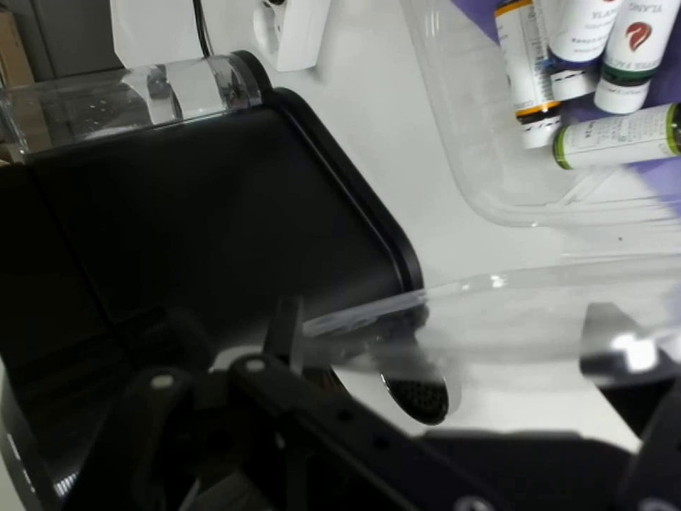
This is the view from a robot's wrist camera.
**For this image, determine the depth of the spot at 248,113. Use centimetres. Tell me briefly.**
The distance between the lens and the spot at 248,113 is 50.5 centimetres.

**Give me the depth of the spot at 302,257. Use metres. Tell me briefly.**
The estimated depth of the spot at 302,257 from the camera is 0.428 metres.

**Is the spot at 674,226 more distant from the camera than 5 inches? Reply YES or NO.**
YES

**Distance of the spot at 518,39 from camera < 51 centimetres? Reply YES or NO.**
YES

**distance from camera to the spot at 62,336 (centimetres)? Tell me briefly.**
In this image, the depth of the spot at 62,336 is roughly 33.3 centimetres.

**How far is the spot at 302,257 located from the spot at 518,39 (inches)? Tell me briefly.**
The distance separating the spot at 302,257 and the spot at 518,39 is roughly 9.1 inches.

